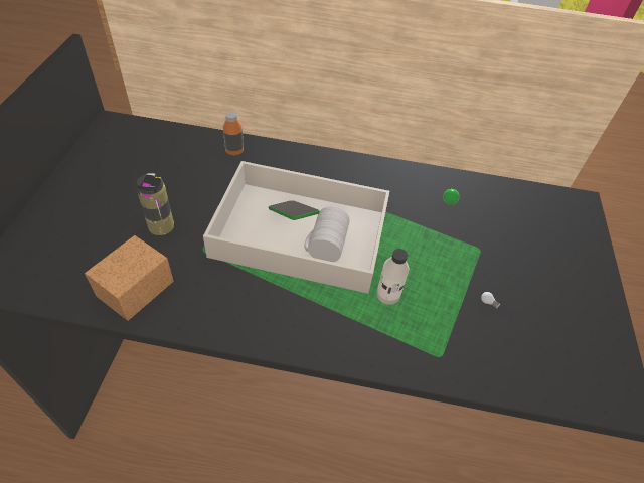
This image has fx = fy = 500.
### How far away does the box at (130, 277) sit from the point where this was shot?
I'd estimate 1010 mm.

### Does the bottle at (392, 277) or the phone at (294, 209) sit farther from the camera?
The farther one is the phone.

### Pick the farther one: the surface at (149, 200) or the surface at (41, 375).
The farther one is the surface at (41, 375).

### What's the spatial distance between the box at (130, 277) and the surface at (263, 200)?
That's roughly 401 mm.

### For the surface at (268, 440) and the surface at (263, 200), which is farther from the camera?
The surface at (268, 440) is the more distant one.

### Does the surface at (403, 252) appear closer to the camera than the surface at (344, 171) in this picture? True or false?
True

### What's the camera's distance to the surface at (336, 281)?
Roughly 1116 mm from the viewpoint.

